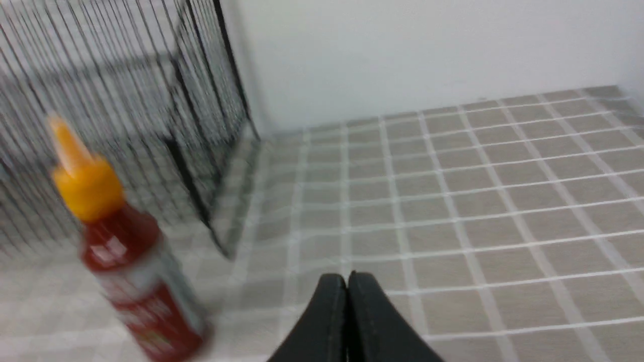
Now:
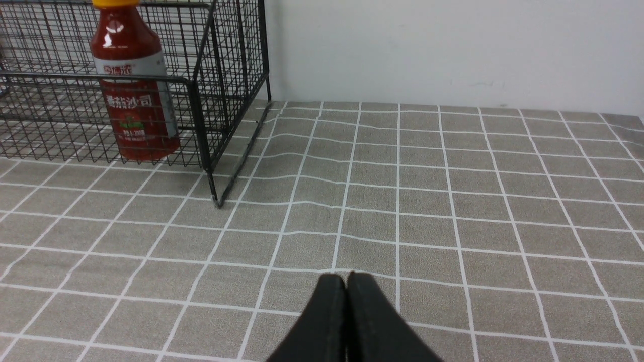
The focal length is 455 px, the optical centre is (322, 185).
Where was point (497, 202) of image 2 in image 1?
[496, 196]
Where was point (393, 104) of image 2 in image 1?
[374, 117]
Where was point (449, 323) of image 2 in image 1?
[475, 328]
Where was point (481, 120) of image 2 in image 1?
[464, 117]
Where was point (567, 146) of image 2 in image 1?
[553, 127]
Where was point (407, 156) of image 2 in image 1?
[398, 167]
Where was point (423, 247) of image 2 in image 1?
[432, 256]
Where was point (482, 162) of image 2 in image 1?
[473, 158]
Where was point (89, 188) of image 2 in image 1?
hidden
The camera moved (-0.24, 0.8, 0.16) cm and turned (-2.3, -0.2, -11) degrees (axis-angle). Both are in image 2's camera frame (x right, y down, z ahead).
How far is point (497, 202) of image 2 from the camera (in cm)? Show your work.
Same point in image 1: (496, 196)
Lens distortion: small
Without the rotation = (496, 196) rotated by (2.3, 0.2, 11) degrees = (494, 211)
Parallax in y = 211 - 202 = 9 px, too small to triangulate
Estimated depth ~ 41.1 cm
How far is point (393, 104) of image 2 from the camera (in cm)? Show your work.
Same point in image 1: (374, 117)
Lens distortion: small
Without the rotation = (374, 117) rotated by (2.3, 0.2, 11) degrees = (390, 110)
Parallax in y = 110 - 104 = 6 px, too small to triangulate
Estimated depth ~ 57.1 cm
